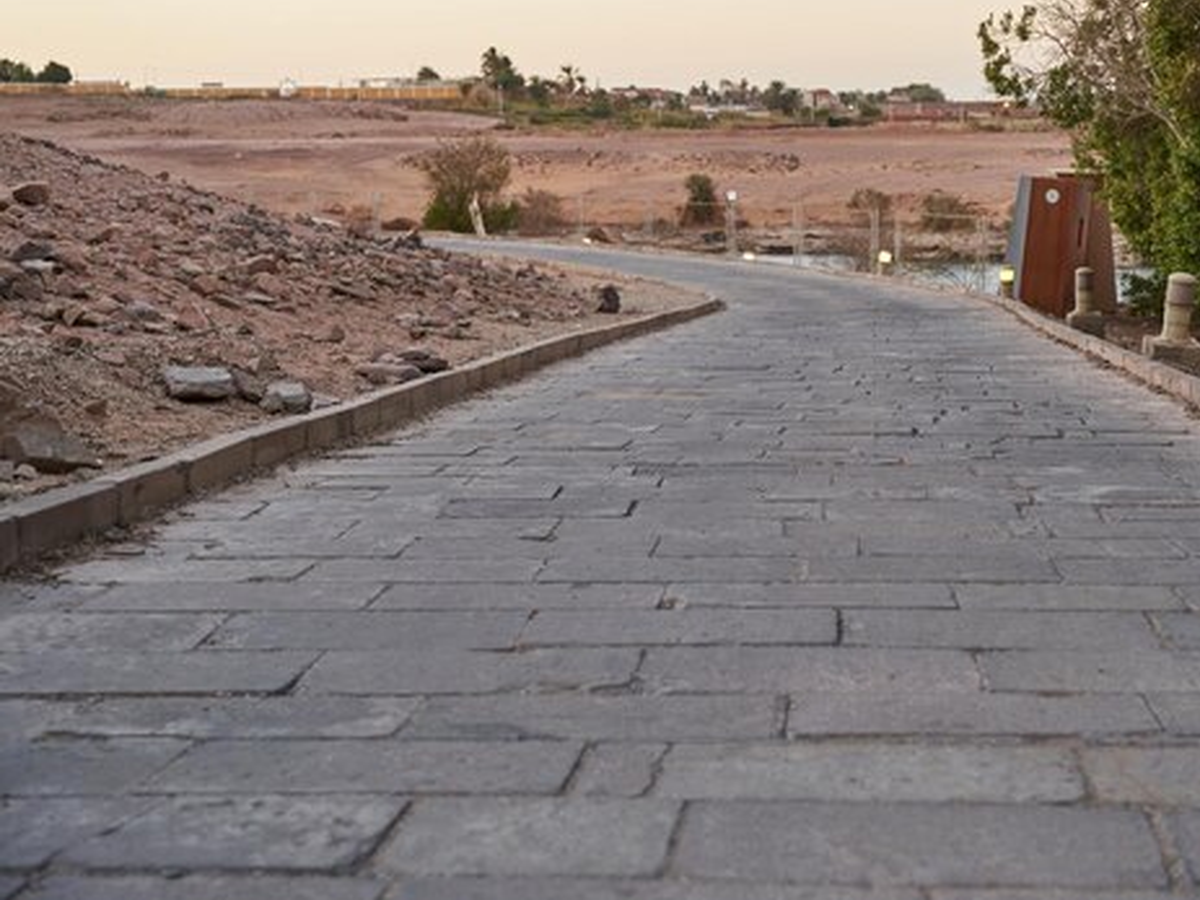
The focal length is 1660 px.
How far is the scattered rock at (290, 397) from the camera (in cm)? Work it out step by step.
Endpoints: (260, 397), (313, 397)
Actual size ~ 30.9 cm
Size in the image = 313 - 260 = 53 px
Depth = focal length * actual size / size in the image = 1660 * 30.9 / 53 = 967.8 cm
